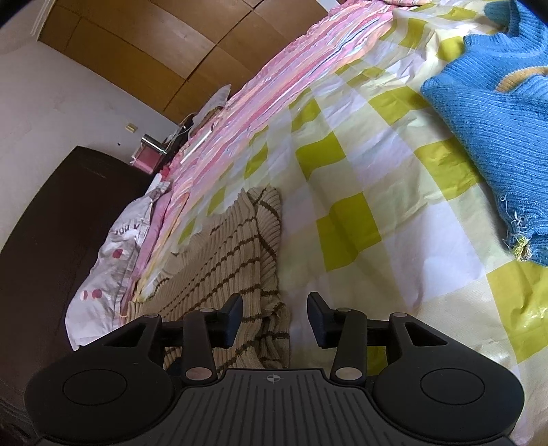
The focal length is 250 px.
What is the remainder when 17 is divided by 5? The remainder is 2, since 5 goes into 17 three times to make 15.
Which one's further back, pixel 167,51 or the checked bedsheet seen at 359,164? Pixel 167,51.
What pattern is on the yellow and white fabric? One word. Checked
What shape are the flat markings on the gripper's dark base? Round, like discs
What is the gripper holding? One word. Nothing
